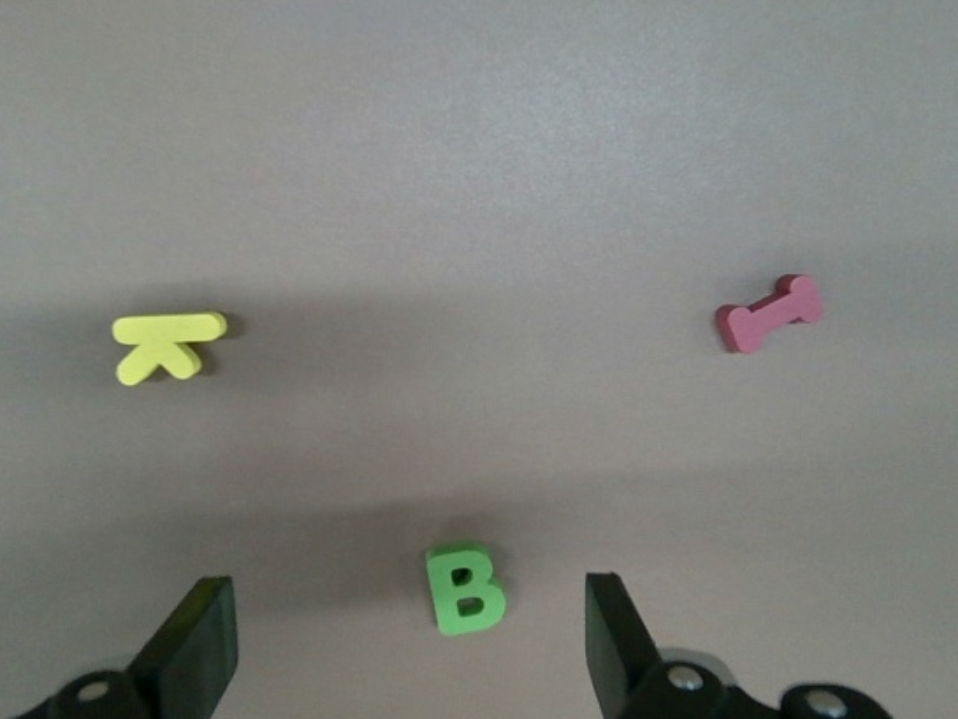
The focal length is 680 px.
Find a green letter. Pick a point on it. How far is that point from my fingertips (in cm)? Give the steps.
Where the fingertips would meet: at (410, 593), depth ≈ 16.4 cm
Green letter: at (470, 598), depth ≈ 24.1 cm
Ahead = object depth - fingertip depth = 24.1 - 16.4 = 7.7 cm
Right of the fingertips ≈ 1.6 cm
Down from the fingertips ≈ 3.0 cm
Distance = √(ahead² + right² + down²) = √(7.7² + 1.6² + 3.0²) = 8.4 cm
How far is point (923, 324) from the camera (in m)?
0.238
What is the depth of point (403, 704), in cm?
24.8
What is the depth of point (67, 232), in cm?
21.4
